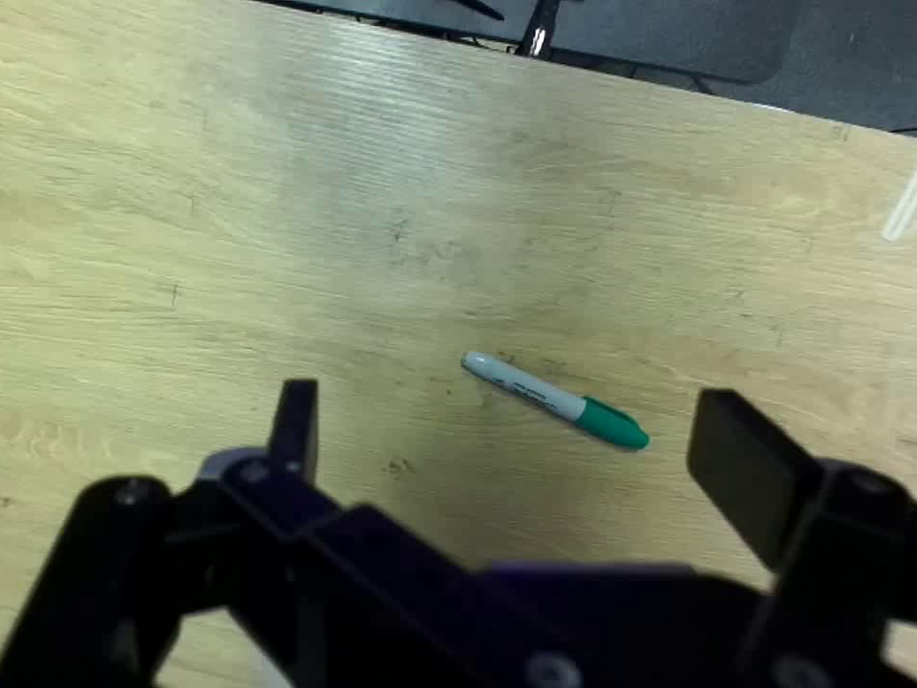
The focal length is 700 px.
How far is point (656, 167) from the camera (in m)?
0.456
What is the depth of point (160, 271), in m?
0.496
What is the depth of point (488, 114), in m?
0.457
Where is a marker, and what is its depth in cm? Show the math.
Position in the image: (598, 419)
Edge pixels: (466, 353), (647, 443)
Apparent size = √((647 - 466)² + (443 - 353)²) = 202 px
Real size ≈ 14.1 cm
Depth = focal length · real size / apparent size = 700 · 14.1 / 202 = 48.9 cm
